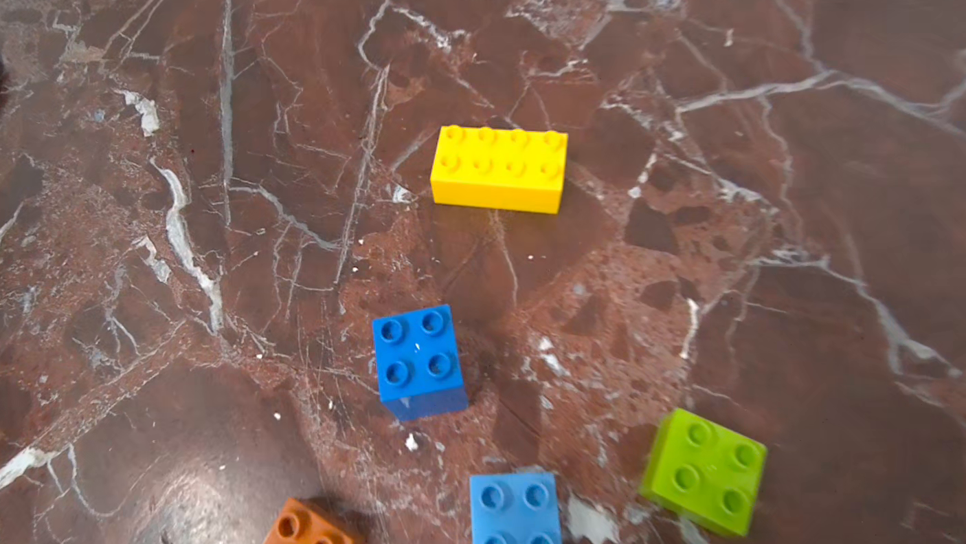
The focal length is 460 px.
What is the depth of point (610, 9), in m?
0.281
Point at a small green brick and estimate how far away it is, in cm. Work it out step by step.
Location: (705, 463)
Endpoints: (688, 514), (726, 429)
Size in the image = √((726 − 688)² + (514 − 429)²) = 93 px
Actual size ≈ 3.3 cm
Depth = focal length × actual size ÷ size in the image = 460 × 3.3 ÷ 93 = 16.3 cm
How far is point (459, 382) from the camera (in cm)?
17.4
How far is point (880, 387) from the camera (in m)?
0.188
